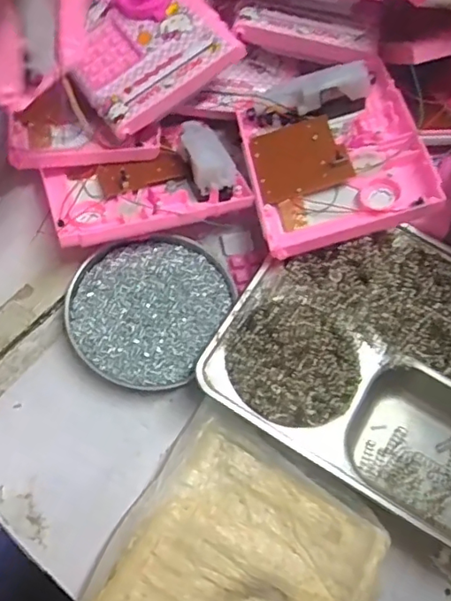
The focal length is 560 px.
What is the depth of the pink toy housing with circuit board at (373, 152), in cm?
45.0
